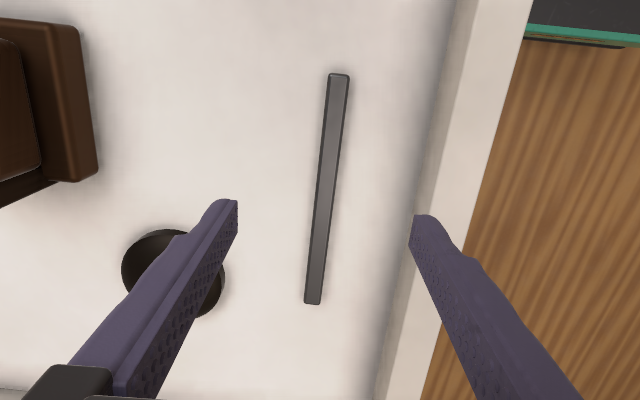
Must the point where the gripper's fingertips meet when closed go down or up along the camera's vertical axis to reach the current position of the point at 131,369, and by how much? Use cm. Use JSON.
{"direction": "down", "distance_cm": 2.4}

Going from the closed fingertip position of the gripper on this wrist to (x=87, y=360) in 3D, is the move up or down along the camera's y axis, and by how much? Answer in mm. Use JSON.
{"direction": "down", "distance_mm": 23}

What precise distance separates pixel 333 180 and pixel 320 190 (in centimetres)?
1.3

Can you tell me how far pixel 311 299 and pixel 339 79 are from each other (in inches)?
7.44

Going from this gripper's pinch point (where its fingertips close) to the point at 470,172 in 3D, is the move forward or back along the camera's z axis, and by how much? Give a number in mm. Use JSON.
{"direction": "forward", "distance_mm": 65}

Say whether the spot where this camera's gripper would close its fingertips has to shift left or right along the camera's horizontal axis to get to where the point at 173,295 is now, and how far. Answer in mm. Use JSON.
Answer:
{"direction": "left", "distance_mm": 42}

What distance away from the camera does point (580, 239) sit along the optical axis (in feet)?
3.610

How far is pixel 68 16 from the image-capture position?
0.251m

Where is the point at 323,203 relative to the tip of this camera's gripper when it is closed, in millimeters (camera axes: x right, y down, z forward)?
(1, -8, 118)

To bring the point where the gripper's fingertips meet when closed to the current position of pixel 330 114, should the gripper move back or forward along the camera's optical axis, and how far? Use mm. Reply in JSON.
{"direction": "forward", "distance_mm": 92}

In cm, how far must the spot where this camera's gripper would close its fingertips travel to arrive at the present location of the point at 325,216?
12.2

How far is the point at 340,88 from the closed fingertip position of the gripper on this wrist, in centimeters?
12.4

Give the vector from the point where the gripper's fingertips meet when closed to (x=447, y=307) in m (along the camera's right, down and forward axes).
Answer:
(0.039, 0.024, -0.051)

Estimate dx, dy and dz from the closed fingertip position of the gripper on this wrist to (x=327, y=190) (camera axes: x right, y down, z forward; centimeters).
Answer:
(0.4, -1.8, 11.4)

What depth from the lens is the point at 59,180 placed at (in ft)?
0.873

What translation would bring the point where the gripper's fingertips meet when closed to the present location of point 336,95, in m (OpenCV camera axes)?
(0.009, -0.085, 0.086)

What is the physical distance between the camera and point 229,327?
1.141 ft

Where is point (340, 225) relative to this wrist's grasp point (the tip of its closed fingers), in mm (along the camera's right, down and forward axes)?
(15, 11, 133)

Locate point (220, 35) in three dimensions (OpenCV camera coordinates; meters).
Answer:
(-0.070, -0.115, 0.251)
